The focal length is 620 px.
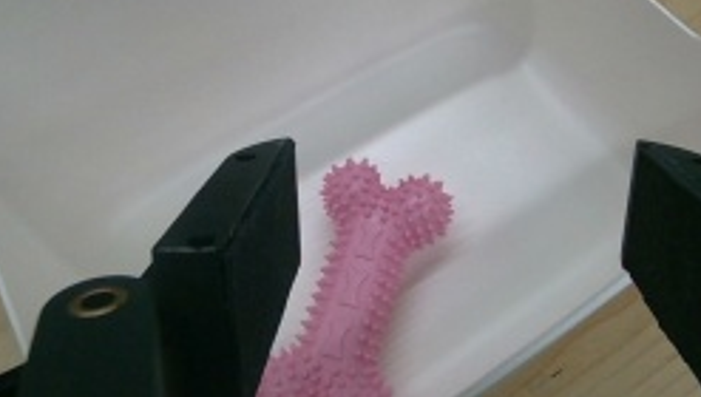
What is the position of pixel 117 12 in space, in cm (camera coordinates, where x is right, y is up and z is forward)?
(-8.2, 6.6, 22.2)

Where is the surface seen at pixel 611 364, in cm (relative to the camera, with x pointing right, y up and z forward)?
(11.2, -7.1, 26.0)

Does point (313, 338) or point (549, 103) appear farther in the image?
point (549, 103)

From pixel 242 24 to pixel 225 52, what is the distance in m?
0.015

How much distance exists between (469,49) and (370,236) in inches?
5.05

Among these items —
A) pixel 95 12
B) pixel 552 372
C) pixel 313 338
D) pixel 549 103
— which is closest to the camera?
pixel 95 12

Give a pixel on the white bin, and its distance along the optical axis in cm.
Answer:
(154, 24), 23.4 cm

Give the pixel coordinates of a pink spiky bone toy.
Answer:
[361,290]

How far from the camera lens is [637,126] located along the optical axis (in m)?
0.271

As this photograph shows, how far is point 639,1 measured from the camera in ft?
0.764

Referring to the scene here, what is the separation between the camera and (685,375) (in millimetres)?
256

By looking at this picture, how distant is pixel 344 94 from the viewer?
0.314 m

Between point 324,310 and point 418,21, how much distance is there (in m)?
0.155

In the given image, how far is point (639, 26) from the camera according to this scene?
240mm

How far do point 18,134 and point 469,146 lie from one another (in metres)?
0.192

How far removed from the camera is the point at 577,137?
0.981 ft

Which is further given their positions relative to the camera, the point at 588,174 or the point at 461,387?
the point at 588,174

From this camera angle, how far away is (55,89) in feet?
0.756

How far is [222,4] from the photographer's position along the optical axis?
244 millimetres
